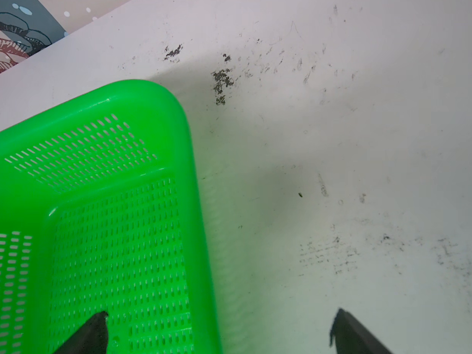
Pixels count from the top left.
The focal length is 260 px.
Fingertips to the green basket at (x=78, y=111): how far in centimeters? Just the number. Answer: 20.6
